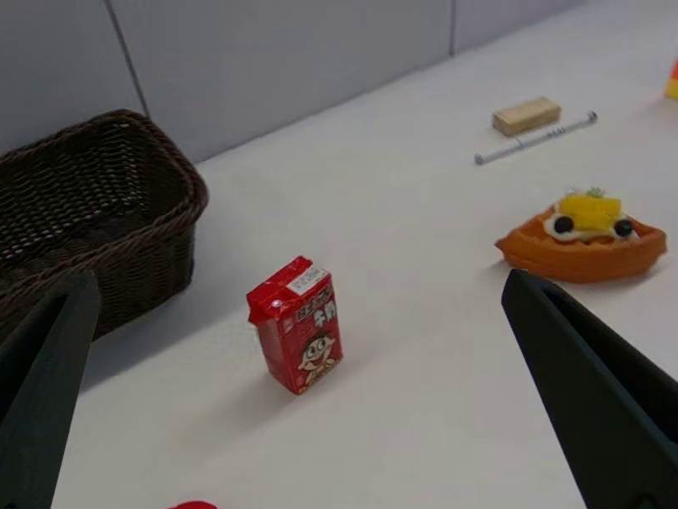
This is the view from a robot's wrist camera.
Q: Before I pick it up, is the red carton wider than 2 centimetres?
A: yes
